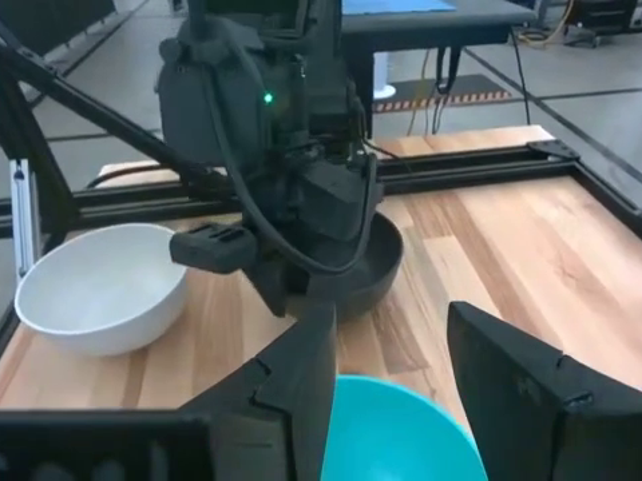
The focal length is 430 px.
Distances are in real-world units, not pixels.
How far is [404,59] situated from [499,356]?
4071mm

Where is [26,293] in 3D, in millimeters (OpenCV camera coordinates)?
(-264, 47, 406)

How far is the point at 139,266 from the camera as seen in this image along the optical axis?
48.9 cm

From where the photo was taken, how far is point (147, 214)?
60.0 centimetres

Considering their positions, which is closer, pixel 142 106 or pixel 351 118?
pixel 351 118

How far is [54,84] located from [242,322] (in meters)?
0.33

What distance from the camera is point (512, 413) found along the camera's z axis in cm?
7.0

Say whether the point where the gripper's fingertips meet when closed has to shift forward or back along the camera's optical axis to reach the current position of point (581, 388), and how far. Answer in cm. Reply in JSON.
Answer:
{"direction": "back", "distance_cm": 4.8}

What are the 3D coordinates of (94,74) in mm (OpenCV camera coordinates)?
(-1847, -1364, 3679)

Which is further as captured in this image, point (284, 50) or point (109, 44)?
point (109, 44)

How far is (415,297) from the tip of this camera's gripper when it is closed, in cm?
37.1

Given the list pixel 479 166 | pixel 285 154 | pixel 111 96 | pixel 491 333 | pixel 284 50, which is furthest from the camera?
pixel 111 96

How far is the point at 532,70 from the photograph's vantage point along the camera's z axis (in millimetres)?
3530

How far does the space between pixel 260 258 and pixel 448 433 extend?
16.7 centimetres

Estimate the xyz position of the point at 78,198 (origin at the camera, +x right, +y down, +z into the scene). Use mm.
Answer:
(-334, -58, 623)

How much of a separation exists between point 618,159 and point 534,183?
223.3 cm

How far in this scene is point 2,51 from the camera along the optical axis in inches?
18.13

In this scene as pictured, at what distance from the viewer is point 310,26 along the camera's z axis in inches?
10.91

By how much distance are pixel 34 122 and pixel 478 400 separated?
1.929ft

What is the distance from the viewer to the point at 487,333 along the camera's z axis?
0.267 feet

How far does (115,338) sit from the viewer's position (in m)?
0.38

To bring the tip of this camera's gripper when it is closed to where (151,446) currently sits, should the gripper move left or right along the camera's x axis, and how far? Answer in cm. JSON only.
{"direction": "left", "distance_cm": 3.2}

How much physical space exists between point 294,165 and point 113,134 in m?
0.32

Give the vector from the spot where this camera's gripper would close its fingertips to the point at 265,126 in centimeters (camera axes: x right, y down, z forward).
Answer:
(-4.9, -8.3, 13.9)

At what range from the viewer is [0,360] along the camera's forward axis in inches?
17.09

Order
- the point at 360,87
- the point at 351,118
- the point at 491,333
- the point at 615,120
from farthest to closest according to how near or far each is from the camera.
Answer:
1. the point at 615,120
2. the point at 360,87
3. the point at 351,118
4. the point at 491,333
